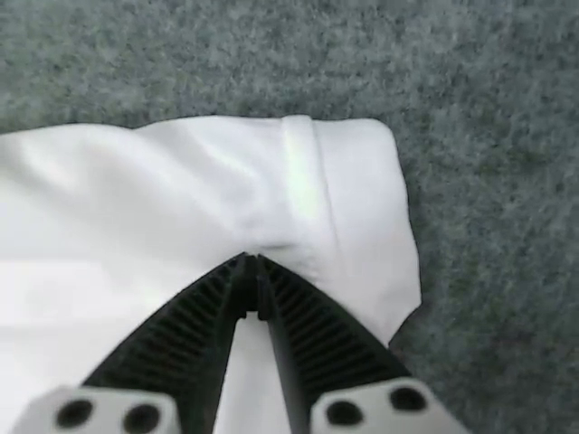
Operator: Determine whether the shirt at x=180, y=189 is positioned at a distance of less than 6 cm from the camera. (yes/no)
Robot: no
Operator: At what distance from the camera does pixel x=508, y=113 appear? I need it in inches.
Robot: roughly 4.5 in
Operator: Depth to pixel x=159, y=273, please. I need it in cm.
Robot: roughly 11.9 cm
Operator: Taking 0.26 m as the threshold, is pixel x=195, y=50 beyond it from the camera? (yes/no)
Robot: no
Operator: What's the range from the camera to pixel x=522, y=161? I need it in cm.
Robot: roughly 11.7 cm
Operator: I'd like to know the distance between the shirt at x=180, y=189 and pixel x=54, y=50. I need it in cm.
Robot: roughly 5.2 cm
